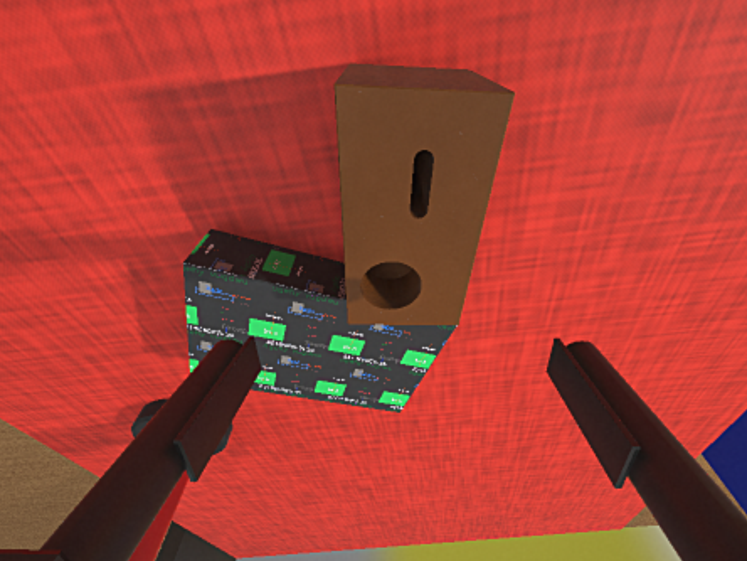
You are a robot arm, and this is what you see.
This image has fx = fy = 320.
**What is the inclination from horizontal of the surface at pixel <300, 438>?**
Approx. 0°.

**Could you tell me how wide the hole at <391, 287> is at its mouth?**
Approx. 2.9 cm.

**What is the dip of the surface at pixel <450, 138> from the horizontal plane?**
Approx. 0°.

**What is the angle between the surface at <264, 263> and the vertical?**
Approx. 0°.

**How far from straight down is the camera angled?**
Approx. 38°.

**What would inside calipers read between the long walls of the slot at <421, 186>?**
Approx. 0.7 cm.

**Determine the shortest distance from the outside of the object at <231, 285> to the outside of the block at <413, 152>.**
Approx. 1.1 cm.

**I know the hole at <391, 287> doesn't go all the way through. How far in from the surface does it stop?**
Approx. 2.4 cm.

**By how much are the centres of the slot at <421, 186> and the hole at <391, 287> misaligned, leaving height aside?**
Approx. 5.0 cm.

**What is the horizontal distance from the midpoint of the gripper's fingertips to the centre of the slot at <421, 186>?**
Approx. 4.1 cm.

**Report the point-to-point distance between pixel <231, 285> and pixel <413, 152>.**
Approx. 13.2 cm.

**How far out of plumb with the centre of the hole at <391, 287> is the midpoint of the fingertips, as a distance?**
Approx. 0.9 cm.

